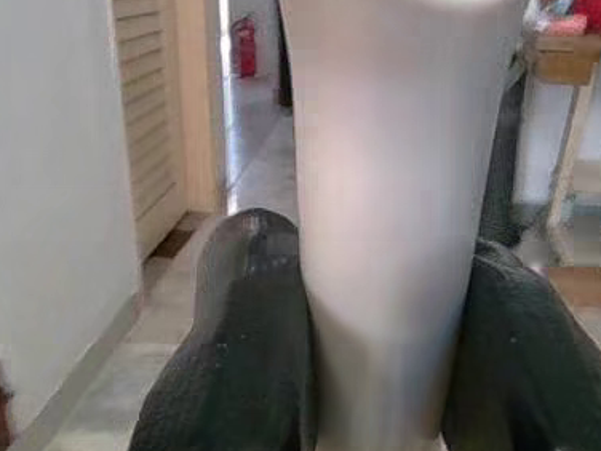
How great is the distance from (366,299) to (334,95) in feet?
0.077

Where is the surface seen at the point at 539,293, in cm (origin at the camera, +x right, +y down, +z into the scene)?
(2.9, 0.8, 7.8)

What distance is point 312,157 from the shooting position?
7.0cm

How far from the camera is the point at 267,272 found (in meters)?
0.082

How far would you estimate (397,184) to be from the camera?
66 millimetres

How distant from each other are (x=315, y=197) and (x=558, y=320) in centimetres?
3.1

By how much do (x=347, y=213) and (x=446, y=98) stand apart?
16 millimetres

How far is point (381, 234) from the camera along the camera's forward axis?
6.9 centimetres

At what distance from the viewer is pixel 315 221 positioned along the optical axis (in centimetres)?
7.4

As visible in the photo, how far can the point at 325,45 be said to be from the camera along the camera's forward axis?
0.197ft

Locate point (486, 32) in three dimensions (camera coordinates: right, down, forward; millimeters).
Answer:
(17, -18, 60)

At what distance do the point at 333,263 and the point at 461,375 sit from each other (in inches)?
0.87

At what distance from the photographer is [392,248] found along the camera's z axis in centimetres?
6.9

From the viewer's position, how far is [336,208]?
7.1cm

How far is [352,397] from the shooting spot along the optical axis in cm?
8.1

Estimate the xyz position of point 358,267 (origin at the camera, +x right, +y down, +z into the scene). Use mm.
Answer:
(6, 5, 71)
